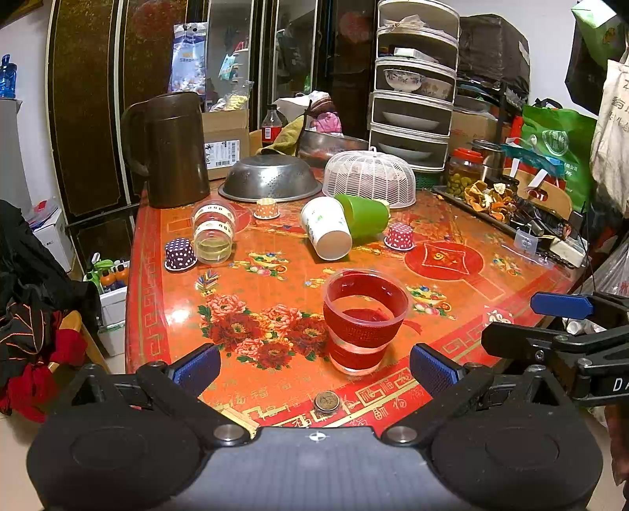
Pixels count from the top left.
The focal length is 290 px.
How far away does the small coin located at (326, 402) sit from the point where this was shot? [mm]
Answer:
231 mm.
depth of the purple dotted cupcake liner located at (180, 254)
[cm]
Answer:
37.5 cm.
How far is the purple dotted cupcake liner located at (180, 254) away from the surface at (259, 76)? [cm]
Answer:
112.2 cm.
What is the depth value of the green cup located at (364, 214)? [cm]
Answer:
43.8 cm.
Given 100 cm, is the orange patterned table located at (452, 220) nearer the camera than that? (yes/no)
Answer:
Yes.
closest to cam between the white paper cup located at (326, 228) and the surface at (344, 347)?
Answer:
The surface at (344, 347).
